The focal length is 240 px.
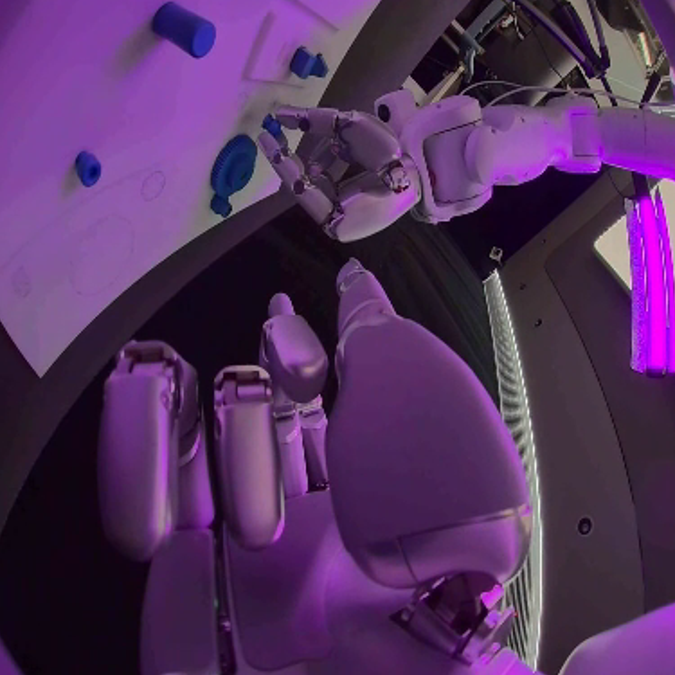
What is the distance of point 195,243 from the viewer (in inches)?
10.82

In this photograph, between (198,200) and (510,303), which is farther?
(510,303)

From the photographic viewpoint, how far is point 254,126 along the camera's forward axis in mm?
224

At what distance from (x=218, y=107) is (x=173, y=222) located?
0.104 meters

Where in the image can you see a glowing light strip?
(650, 276)

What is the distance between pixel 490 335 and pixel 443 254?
85.9cm

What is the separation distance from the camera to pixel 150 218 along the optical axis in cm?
17.5

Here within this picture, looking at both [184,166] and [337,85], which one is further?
[337,85]

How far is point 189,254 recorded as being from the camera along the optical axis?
278 millimetres

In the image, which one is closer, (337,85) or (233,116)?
(233,116)

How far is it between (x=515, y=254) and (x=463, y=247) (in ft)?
2.321

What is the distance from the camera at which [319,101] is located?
0.299m

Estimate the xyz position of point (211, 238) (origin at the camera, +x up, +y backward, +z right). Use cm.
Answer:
(11.3, -30.6, -17.8)

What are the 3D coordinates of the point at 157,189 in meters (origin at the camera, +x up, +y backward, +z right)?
(0.104, -0.163, -0.158)

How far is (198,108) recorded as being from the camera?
14.6 centimetres

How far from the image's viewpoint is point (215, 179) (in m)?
0.215

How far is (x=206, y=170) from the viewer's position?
20.5 centimetres

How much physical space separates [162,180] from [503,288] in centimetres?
301.6
